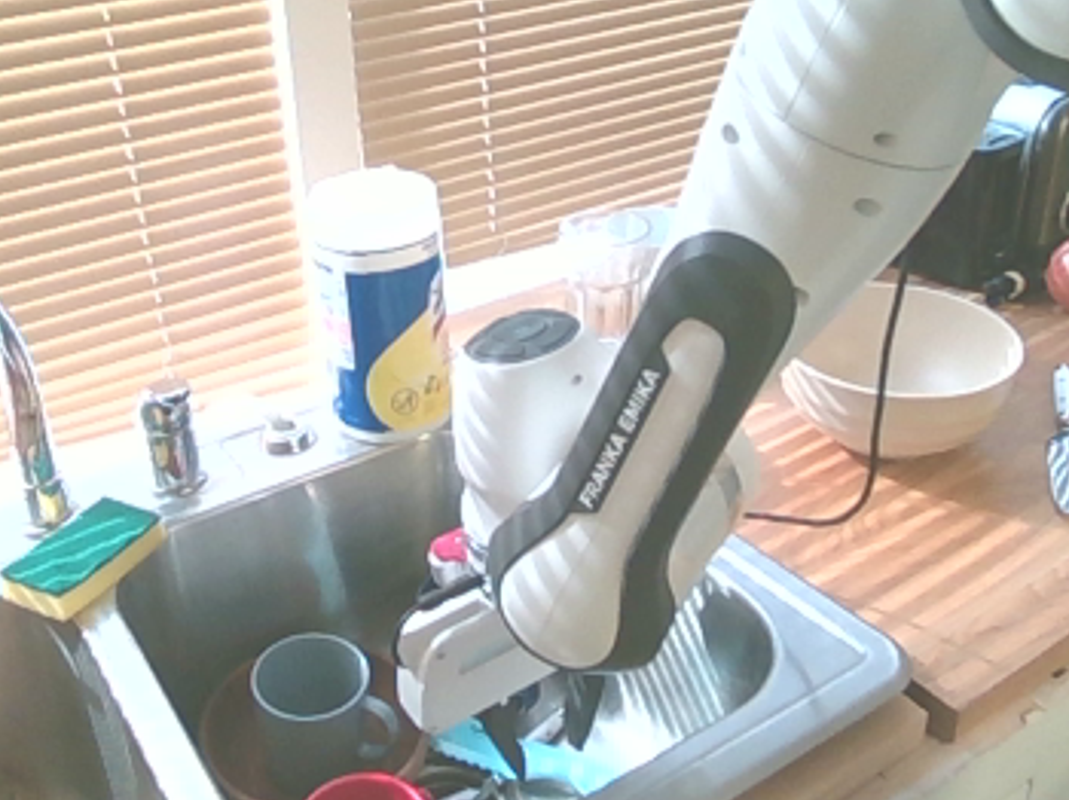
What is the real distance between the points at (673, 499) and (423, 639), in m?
0.25
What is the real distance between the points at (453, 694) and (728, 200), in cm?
39.4
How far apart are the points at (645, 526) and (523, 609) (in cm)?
8.6
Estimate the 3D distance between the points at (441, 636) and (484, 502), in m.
0.09
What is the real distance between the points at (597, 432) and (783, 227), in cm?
12.8
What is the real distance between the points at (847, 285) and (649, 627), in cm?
19.1
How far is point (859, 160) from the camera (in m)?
0.49
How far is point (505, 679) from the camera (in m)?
0.77
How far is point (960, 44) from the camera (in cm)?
46.1
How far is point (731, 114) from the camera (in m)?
0.52
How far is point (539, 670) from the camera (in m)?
0.78
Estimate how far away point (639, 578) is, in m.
0.57
